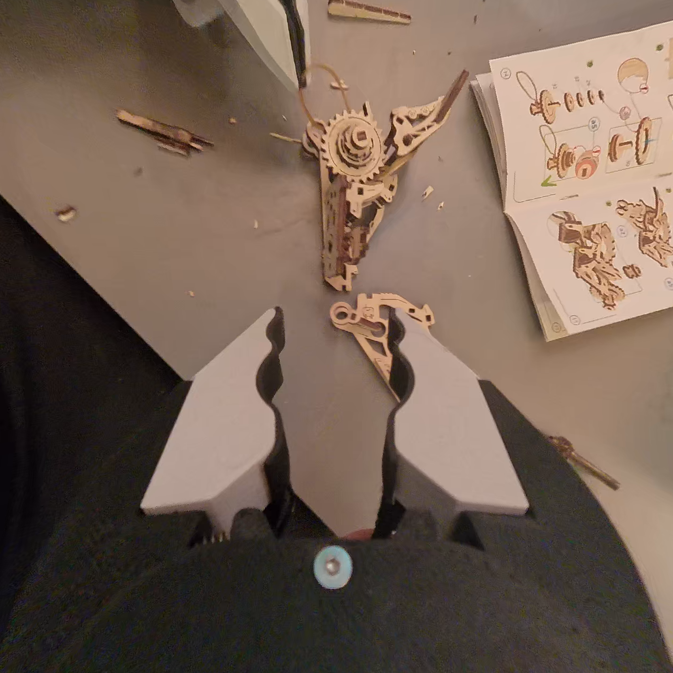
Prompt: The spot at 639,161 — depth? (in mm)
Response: 215 mm

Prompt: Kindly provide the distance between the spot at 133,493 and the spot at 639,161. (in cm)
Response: 31.6 cm

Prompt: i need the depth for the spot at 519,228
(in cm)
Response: 20.5 cm

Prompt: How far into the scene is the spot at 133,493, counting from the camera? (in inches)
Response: 2.5 in

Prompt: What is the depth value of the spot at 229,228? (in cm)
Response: 19.8 cm

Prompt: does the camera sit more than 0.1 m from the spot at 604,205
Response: Yes

